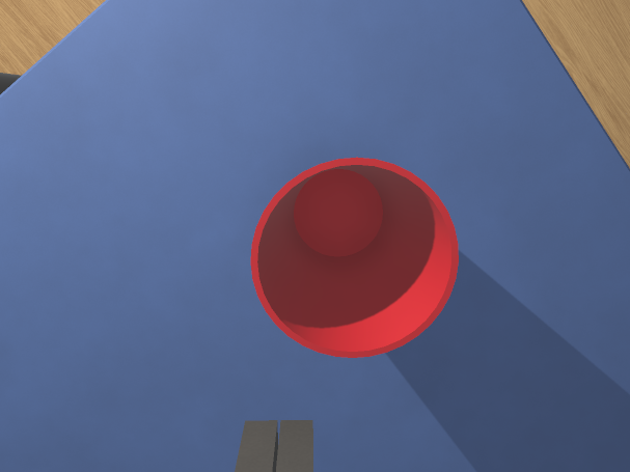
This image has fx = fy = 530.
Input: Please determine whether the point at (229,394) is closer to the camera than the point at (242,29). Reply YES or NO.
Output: NO.
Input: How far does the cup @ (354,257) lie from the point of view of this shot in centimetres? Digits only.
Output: 33.4
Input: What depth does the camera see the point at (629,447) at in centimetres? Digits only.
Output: 38.2
